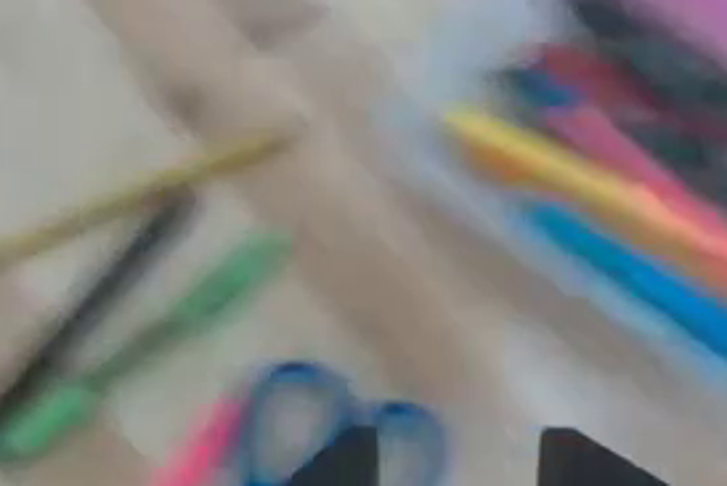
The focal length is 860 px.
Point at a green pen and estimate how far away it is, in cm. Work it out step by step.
Pixel: (250, 266)
Opposite edges: (0, 458), (287, 239)
Size in the image = √((287 - 0)² + (458 - 239)²) = 361 px
True size ≈ 13.4 cm
Distance from the camera = focal length × true size / size in the image = 860 × 13.4 / 361 = 31.9 cm
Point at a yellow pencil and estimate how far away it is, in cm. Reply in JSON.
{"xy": [250, 150], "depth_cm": 34.7}
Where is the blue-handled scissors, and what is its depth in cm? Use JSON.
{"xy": [303, 405], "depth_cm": 31.6}
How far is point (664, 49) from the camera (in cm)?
33.3
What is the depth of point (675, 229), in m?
0.305
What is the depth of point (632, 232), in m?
0.307
